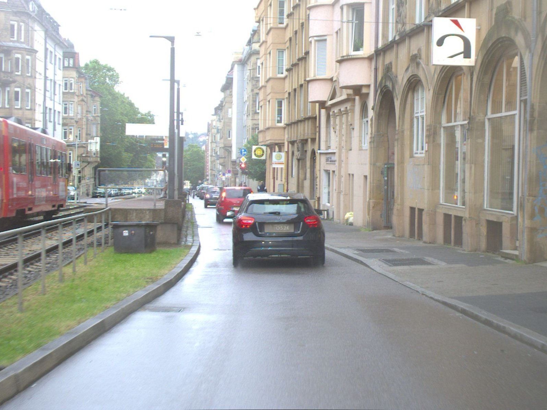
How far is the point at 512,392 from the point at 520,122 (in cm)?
1675

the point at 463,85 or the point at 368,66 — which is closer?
the point at 463,85

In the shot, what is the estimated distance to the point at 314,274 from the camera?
836 inches

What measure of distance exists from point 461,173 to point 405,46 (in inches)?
262

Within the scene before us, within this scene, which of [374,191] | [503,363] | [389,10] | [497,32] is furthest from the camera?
[374,191]

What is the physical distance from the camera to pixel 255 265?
21.4m

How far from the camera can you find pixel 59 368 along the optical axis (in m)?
9.50

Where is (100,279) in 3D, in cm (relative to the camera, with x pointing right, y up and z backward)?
(-266, -115, -1804)

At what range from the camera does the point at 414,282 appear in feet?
61.1

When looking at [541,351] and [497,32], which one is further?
[497,32]

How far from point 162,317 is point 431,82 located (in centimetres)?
1822

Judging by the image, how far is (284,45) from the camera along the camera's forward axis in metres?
76.1

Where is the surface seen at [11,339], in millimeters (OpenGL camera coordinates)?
(-2437, -1240, -10888)

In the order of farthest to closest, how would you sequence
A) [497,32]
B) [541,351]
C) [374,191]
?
[374,191]
[497,32]
[541,351]

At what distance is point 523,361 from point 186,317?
4596 millimetres

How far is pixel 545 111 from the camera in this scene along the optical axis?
66.8 feet

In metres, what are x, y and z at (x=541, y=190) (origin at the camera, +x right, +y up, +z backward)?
(4.68, 0.25, -20.43)

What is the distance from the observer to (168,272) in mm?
19503

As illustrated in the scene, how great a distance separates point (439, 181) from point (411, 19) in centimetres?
631

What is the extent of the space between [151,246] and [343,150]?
25.7 metres

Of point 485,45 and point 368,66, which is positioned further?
point 368,66

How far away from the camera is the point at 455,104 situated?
2898 cm

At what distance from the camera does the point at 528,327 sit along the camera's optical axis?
1242cm
